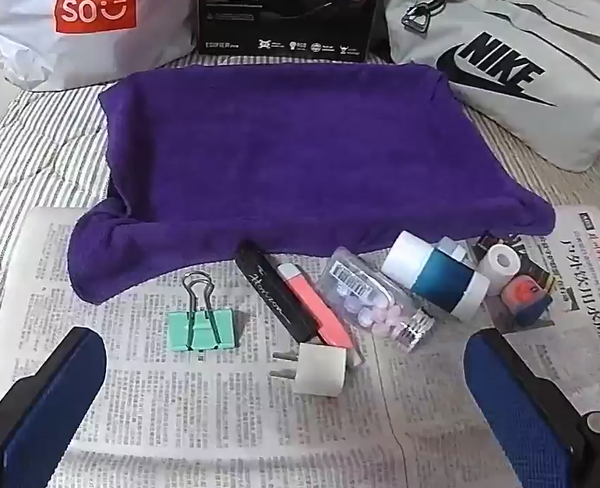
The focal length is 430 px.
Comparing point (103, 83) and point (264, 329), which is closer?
point (264, 329)

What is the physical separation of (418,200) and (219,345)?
0.210m

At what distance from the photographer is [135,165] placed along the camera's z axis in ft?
1.103

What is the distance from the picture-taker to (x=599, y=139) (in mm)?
377

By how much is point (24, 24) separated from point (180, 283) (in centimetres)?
33.4

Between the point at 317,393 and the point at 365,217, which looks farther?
the point at 365,217

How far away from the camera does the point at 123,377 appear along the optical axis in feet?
0.826

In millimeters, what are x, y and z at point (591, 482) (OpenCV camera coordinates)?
(50, 42, 53)

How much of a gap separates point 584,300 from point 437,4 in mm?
361

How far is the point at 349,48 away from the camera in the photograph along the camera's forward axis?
1.620 feet

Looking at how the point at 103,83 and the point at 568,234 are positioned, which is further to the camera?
the point at 103,83

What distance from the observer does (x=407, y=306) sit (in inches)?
10.71

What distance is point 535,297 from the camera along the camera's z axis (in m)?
0.296

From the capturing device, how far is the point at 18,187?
337 mm

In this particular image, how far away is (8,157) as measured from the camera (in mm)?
355

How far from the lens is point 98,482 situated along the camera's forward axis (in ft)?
0.657

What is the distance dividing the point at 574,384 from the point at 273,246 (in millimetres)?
253

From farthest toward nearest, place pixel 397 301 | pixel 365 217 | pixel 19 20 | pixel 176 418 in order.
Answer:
1. pixel 19 20
2. pixel 365 217
3. pixel 397 301
4. pixel 176 418

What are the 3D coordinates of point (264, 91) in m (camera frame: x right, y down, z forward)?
(-0.037, -0.159, 0.426)

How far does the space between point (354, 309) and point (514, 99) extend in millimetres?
307

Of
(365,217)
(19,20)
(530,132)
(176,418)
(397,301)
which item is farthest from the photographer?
(530,132)

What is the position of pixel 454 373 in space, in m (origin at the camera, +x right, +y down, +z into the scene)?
(0.107, 0.091, 0.277)

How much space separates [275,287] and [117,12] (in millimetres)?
306
